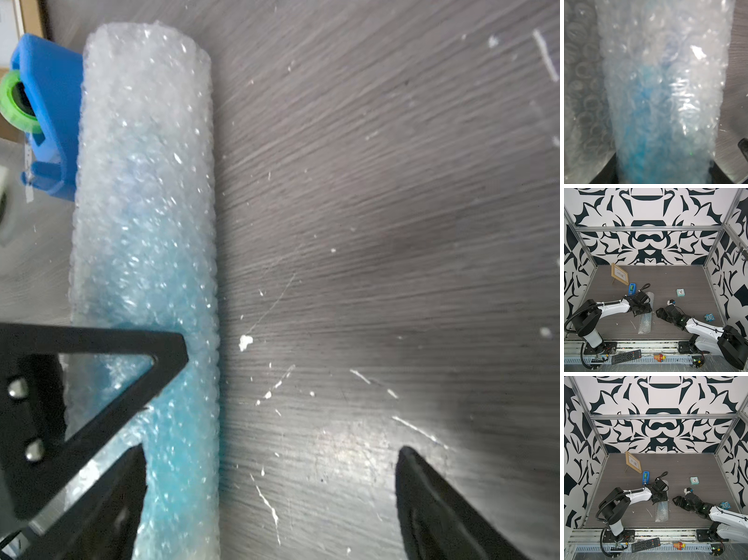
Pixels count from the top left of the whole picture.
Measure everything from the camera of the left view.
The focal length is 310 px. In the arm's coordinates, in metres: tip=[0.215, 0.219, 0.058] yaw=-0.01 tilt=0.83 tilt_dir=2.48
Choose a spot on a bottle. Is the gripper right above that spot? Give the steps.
Bottle: pixel (178, 438)
Spot straight below the gripper: (355, 411)
Offset right in the picture ≈ -0.075 m
Offset up in the picture ≈ -0.020 m
Picture right, in the arm's axes = (cos(yaw), sin(yaw)) = (cos(-0.01), sin(-0.01)) = (1.000, -0.010)
Picture up, in the arm's axes = (-sin(yaw), cos(yaw)) = (0.010, 1.000)
Move = offset right * picture right + offset up * picture up = -0.075 * (1.000, -0.010) + (-0.020) * (0.010, 1.000) = (-0.075, -0.019) m
Goal = tip + move = (0.215, 0.219) + (-0.075, -0.019) = (0.140, 0.200) m
Distance to move = sqrt((-0.075)^2 + (-0.019)^2) = 0.077 m
Lined up (within 0.02 m)? 0.077 >= 0.02, so no
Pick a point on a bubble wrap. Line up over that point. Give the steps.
Bubble wrap: pixel (144, 170)
Spot straight below the gripper: (355, 411)
Offset right in the picture ≈ -0.091 m
Offset up in the picture ≈ 0.102 m
Picture right, in the arm's axes = (cos(yaw), sin(yaw)) = (cos(-0.01), sin(-0.01)) = (1.000, -0.010)
Picture up, in the arm's axes = (-sin(yaw), cos(yaw)) = (0.010, 1.000)
Move = offset right * picture right + offset up * picture up = -0.091 * (1.000, -0.010) + 0.102 * (0.010, 1.000) = (-0.090, 0.103) m
Goal = tip + move = (0.215, 0.219) + (-0.090, 0.103) = (0.125, 0.322) m
Distance to move = sqrt((-0.090)^2 + 0.103^2) = 0.137 m
Lined up already (within 0.02 m)? 0.137 >= 0.02, so no
